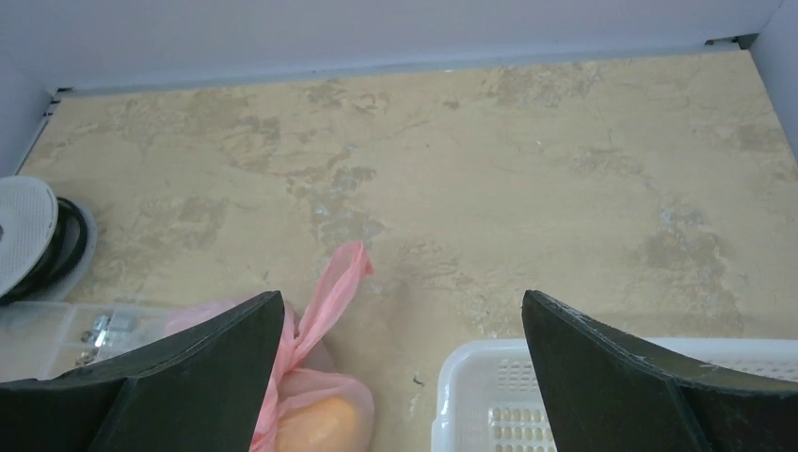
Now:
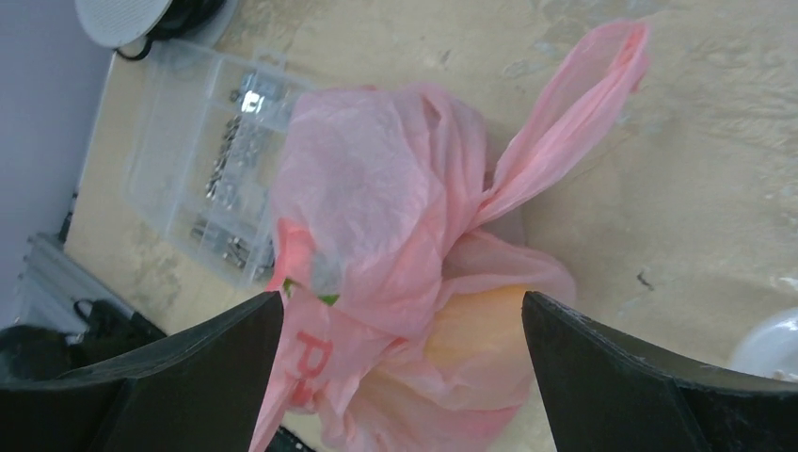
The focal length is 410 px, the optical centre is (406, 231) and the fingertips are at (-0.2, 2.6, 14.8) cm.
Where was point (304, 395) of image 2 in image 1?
out of view
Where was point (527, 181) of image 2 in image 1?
[318, 327]
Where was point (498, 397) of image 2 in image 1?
out of view
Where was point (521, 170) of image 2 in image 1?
[314, 323]
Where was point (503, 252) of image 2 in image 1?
[318, 377]
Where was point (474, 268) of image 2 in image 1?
[299, 391]
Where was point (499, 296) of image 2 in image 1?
[320, 405]
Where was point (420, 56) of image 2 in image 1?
[248, 278]
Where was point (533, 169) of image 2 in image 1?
[320, 320]
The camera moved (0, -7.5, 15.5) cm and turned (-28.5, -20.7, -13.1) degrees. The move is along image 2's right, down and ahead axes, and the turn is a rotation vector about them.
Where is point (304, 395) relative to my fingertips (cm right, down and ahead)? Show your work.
Match in image 1: out of view, so can't triangulate
Depth by eye ~ 18.0 cm
Right of the camera = (x - centre x) * depth / focal length = (304 - 406) * 18.0 / 410 = -4.5 cm
Down from the camera = (y - centre y) * depth / focal length = (395 - 231) * 18.0 / 410 = 7.2 cm
Offset = (right, down, depth) - fingertips = (-4.5, 7.2, 18.0) - (-0.2, 2.6, 14.8) = (-4.3, 4.6, 3.2) cm
Between the fingers? no
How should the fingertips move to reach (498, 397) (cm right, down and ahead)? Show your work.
Match in image 1: out of view, so can't triangulate
Depth by eye ~ 22.6 cm
Right of the camera = (x - centre x) * depth / focal length = (498 - 406) * 22.6 / 410 = 5.1 cm
Down from the camera = (y - centre y) * depth / focal length = (397 - 231) * 22.6 / 410 = 9.2 cm
Offset = (right, down, depth) - fingertips = (5.1, 9.2, 22.6) - (-0.2, 2.6, 14.8) = (5.3, 6.6, 7.8) cm
Between the fingers? no
